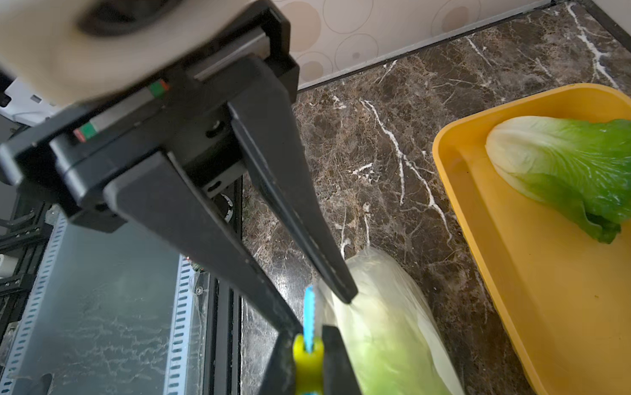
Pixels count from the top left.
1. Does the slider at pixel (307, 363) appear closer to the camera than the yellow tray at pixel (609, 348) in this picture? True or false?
True.
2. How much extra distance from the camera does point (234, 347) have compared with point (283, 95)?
0.354 m.
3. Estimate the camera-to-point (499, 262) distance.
0.397 m.
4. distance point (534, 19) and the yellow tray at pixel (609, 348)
0.531 m.
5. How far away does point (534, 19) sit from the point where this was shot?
0.547 m.
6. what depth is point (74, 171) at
0.084 m.
